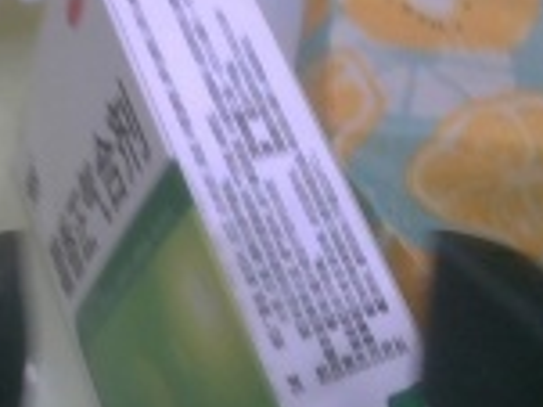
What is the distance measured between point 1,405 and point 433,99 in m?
0.13

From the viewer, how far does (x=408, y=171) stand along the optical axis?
0.18m

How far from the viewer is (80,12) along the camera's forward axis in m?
0.14

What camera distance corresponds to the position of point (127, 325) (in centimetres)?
16.0

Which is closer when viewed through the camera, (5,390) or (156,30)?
(5,390)

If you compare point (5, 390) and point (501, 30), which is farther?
point (501, 30)

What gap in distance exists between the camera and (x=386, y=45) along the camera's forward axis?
19.5cm

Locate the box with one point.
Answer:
(199,225)

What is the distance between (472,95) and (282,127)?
7.0 centimetres

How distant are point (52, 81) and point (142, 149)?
0.04 m

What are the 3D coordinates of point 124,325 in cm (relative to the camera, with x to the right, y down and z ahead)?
(-3.2, 2.6, 16.3)

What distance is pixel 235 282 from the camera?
0.12 m

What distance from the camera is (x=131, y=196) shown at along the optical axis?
0.466 ft

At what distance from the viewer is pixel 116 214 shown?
15.0 cm

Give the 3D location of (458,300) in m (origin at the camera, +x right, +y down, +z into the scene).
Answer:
(0.021, 0.011, 0.093)

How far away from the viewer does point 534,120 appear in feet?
0.60

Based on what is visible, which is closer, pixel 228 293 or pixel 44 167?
pixel 228 293

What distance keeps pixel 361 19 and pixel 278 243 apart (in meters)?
0.09
